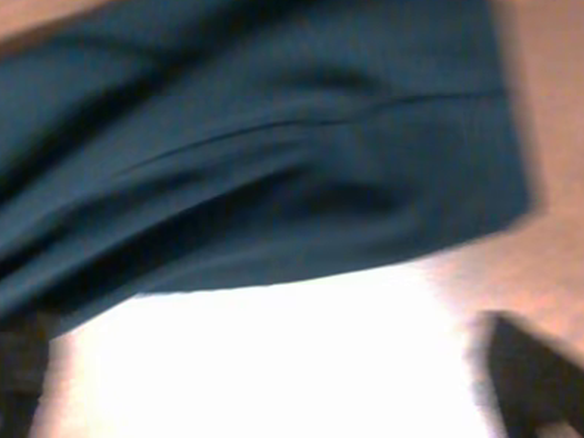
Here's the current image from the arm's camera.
The Euclidean distance from the gripper fingertips to the black fabric near (248, 134) is 120 mm.
